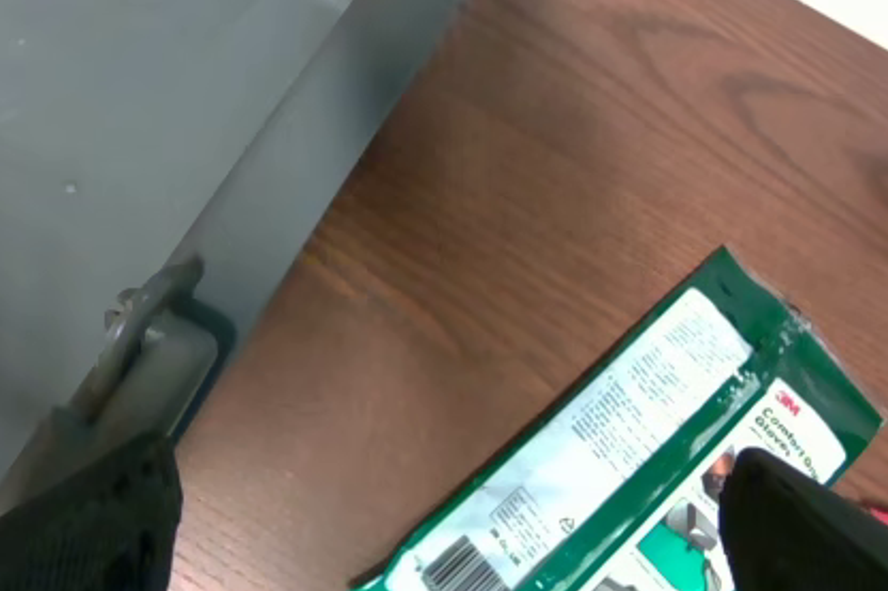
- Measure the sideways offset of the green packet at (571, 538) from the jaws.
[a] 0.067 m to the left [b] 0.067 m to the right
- [b] 0.067 m to the right
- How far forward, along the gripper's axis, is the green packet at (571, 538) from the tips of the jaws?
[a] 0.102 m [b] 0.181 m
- [b] 0.181 m
